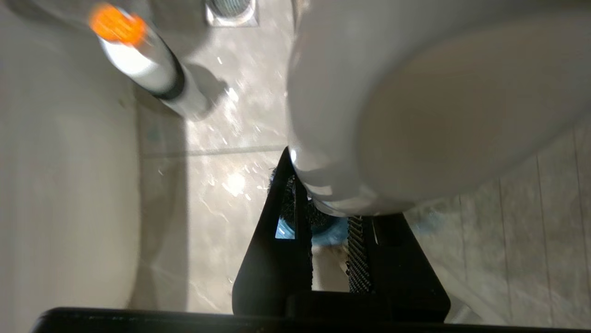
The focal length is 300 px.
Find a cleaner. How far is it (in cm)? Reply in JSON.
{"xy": [138, 52], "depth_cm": 30.2}
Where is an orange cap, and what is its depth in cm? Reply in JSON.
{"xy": [116, 27], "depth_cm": 27.6}
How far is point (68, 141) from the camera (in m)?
0.371
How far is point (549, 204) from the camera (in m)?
0.538
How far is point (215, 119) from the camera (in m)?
0.558
